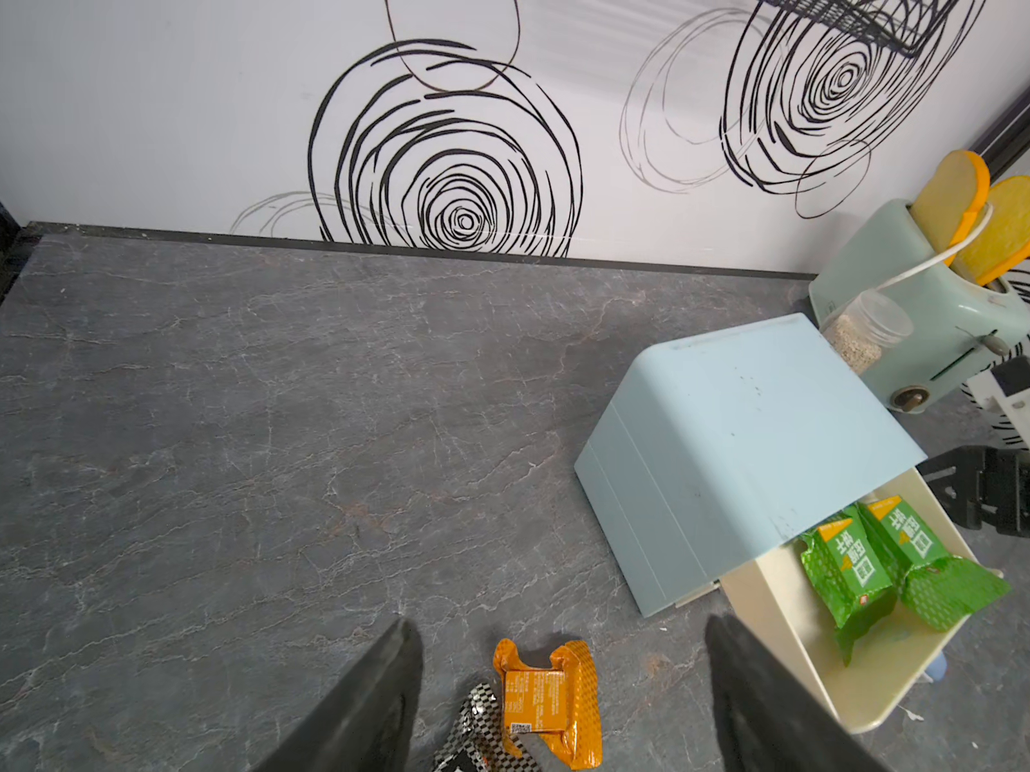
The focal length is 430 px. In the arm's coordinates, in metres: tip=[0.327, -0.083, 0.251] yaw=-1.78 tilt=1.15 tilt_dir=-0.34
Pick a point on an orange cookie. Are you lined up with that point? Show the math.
Orange cookie: pixel (550, 702)
Where the gripper would land, going straight down: (462, 711)
Gap right in the image ~ 0.055 m
Gap up in the image ~ 0.006 m
Image right, in the arm's axes = (cos(yaw), sin(yaw)) = (cos(-1.78), sin(-1.78)) = (-0.208, -0.978)
Image up, in the arm's axes = (-sin(yaw), cos(yaw)) = (0.978, -0.208)
Move = gap right * image right + gap up * image up = 0.055 * (-0.208, -0.978) + 0.006 * (0.978, -0.208) = (-0.006, -0.055) m
New position = tip + move = (0.327, -0.083) + (-0.006, -0.055) = (0.321, -0.138) m
Distance to move = sqrt((-0.006)**2 + (-0.055)**2) = 0.055 m
Lined up (within 0.02 m)? 0.055 >= 0.02, so no
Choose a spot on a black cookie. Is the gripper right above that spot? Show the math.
Black cookie: pixel (469, 728)
Where the gripper would land, going straight down: (462, 711)
Gap right in the image ~ 0.005 m
Gap up in the image ~ -0.007 m
Image right, in the arm's axes = (cos(yaw), sin(yaw)) = (cos(-1.78), sin(-1.78)) = (-0.208, -0.978)
Image up, in the arm's axes = (-sin(yaw), cos(yaw)) = (0.978, -0.208)
Move = gap right * image right + gap up * image up = 0.005 * (-0.208, -0.978) + (-0.007) * (0.978, -0.208) = (-0.008, -0.003) m
New position = tip + move = (0.327, -0.083) + (-0.008, -0.003) = (0.319, -0.086) m
Distance to move = sqrt((-0.008)**2 + (-0.003)**2) = 0.009 m
Lined up (within 0.02 m)? 0.009 < 0.02, so yes
